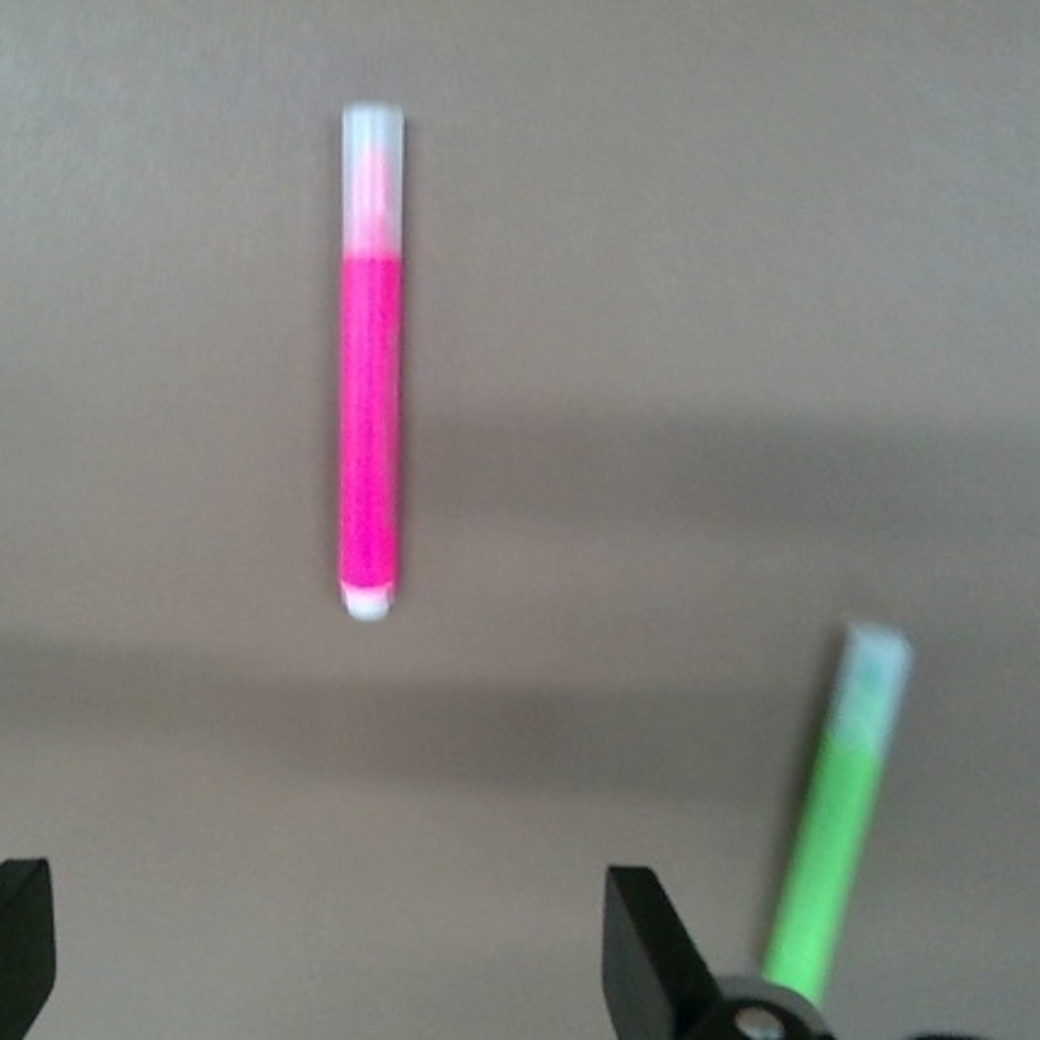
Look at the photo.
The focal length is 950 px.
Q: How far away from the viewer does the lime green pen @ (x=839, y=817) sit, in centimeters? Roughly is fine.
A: about 29 cm
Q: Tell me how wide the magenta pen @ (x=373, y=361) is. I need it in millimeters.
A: about 17 mm
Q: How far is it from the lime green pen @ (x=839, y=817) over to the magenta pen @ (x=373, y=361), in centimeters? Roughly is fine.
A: about 20 cm
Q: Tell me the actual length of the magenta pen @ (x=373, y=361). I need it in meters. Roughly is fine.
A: about 0.14 m
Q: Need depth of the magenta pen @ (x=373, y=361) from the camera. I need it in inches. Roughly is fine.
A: about 10 in
